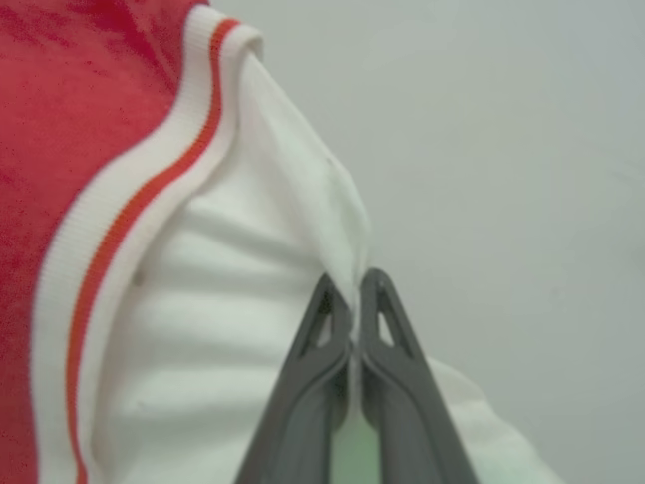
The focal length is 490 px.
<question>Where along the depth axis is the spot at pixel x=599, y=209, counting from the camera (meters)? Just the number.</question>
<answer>0.285</answer>
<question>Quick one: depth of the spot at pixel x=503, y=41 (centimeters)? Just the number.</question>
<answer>31.4</answer>
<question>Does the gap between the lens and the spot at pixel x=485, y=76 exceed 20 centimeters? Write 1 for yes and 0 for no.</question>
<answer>1</answer>
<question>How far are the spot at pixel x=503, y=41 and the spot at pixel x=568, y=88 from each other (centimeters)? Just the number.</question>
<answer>5.2</answer>
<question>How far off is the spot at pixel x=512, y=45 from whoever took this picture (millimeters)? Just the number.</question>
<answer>314</answer>
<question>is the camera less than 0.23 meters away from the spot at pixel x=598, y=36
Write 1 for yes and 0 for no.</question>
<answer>0</answer>
